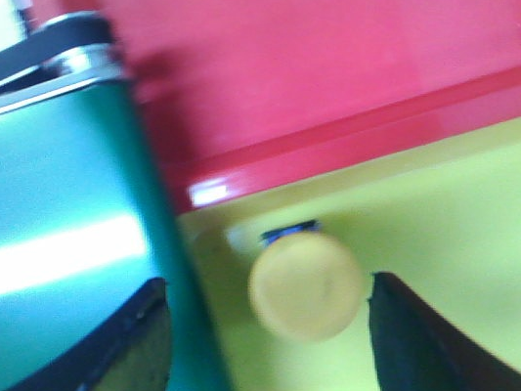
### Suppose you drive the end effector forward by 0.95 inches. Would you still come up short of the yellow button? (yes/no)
yes

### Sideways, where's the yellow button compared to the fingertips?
right: 0.4 inches

